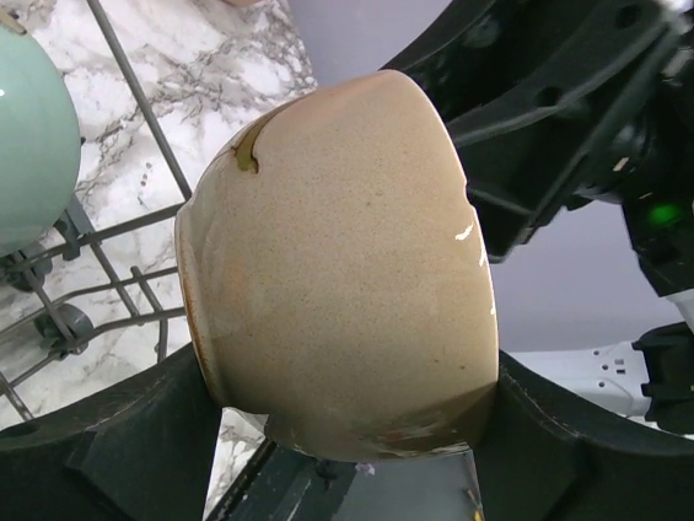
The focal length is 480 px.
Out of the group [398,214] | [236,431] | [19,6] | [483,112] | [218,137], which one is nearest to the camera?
[398,214]

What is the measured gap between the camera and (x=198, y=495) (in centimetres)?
11.9

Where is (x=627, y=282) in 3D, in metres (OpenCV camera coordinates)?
(0.427, 0.033, 0.711)

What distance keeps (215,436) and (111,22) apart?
41.3 centimetres

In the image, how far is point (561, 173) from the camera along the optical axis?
0.171 m

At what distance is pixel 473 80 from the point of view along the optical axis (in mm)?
198

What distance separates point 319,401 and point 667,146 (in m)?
0.224

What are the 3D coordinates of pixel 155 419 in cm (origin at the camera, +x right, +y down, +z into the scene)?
(-3.8, 3.2, 9.6)

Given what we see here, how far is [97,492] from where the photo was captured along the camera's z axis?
0.075 meters

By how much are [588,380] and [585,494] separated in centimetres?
45.4

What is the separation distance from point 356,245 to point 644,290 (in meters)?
0.759

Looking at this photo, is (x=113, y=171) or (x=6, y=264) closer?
(x=6, y=264)

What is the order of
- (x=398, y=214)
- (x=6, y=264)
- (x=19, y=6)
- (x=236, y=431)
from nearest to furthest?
1. (x=398, y=214)
2. (x=6, y=264)
3. (x=19, y=6)
4. (x=236, y=431)

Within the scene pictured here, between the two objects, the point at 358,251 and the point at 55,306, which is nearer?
the point at 358,251

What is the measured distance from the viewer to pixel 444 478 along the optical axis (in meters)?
0.827

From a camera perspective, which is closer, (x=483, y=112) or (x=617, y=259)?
(x=483, y=112)

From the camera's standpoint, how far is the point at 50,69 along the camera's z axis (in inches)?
8.44

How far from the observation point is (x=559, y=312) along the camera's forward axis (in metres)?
0.768

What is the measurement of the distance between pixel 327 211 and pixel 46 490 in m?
0.066

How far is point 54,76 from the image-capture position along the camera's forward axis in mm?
215

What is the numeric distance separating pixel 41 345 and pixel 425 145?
0.310 m

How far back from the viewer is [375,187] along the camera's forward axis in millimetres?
101

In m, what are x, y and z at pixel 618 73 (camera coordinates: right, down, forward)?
(0.089, -0.061, 0.155)
